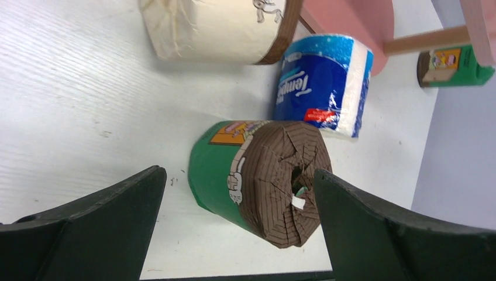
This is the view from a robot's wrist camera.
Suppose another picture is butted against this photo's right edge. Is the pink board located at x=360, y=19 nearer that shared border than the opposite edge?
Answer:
Yes.
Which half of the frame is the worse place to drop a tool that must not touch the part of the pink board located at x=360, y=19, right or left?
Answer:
Right.
